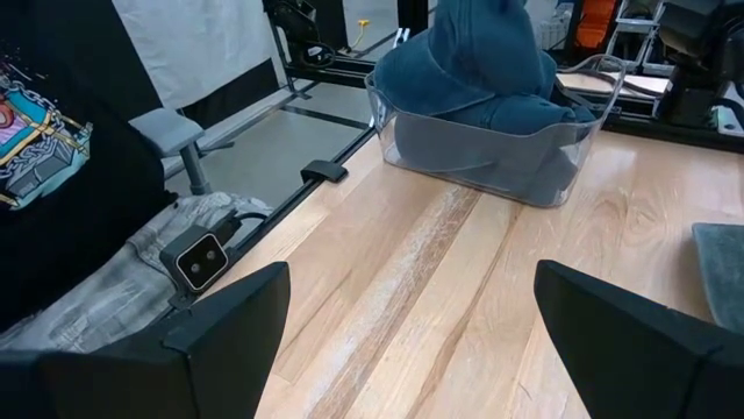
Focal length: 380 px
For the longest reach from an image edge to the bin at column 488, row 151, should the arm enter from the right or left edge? Left
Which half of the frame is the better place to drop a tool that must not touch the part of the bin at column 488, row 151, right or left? Left
